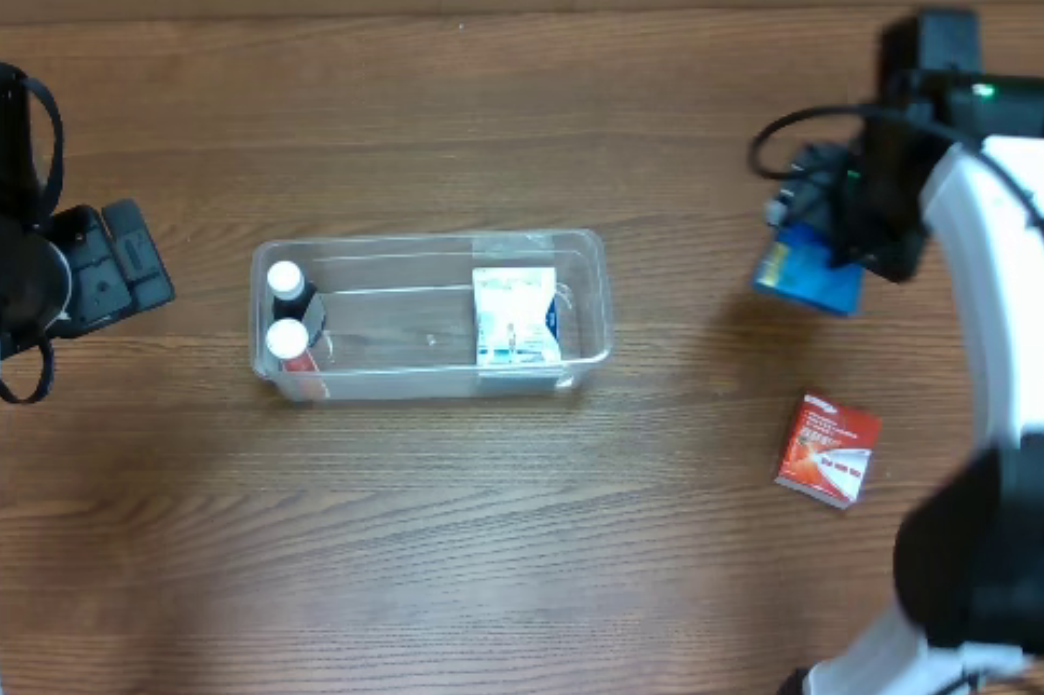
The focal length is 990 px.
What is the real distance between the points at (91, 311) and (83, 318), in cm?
0.6
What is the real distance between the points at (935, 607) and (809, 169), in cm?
36.1
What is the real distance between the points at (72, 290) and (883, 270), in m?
0.571
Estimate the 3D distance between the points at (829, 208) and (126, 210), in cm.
49.5
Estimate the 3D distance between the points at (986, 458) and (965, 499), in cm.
2.7
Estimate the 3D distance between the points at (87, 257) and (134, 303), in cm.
3.7
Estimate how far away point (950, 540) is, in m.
0.476
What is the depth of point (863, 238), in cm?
71.2
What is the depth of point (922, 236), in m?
0.724
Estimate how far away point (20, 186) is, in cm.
48.7
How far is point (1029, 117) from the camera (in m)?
0.540
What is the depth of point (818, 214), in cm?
72.7
